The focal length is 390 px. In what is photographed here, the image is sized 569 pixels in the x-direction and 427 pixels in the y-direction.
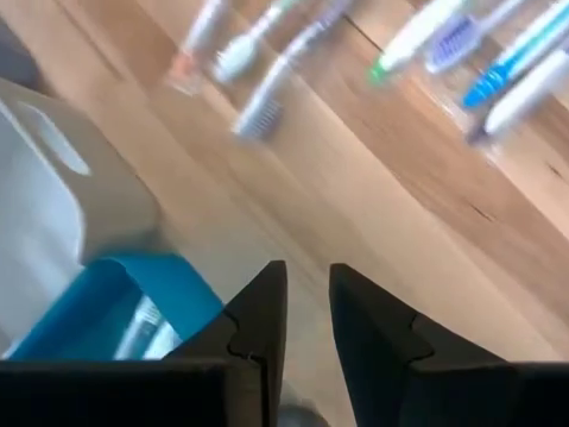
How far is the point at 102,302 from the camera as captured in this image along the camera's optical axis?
0.848 ft

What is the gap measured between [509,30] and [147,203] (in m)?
0.239

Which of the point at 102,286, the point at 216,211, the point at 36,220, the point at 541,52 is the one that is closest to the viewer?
the point at 541,52

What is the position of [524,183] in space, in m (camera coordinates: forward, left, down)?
(0.209, -0.130, -0.016)

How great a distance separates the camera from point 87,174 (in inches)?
8.78

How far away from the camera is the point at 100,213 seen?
20.7 centimetres

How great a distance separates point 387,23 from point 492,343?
0.631 ft

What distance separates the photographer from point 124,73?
27.5 cm

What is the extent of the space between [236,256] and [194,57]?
0.135 meters

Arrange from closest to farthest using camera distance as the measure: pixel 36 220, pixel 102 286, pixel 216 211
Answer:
1. pixel 102 286
2. pixel 216 211
3. pixel 36 220

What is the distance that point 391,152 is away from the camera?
0.745 ft

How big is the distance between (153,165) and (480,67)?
214 millimetres

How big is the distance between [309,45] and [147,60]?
116 mm

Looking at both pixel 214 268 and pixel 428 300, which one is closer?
pixel 428 300

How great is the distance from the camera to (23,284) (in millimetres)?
306

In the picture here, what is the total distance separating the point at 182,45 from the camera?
25.9cm

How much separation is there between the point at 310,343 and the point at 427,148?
139 mm

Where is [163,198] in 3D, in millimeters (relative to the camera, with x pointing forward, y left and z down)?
(271, 85, -11)

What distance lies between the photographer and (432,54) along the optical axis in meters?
0.214

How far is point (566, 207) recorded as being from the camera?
20.4 centimetres

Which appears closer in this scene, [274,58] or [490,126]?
[490,126]

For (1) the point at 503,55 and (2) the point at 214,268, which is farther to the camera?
(2) the point at 214,268

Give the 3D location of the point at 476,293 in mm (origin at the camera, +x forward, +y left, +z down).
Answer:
(219, -109, 45)
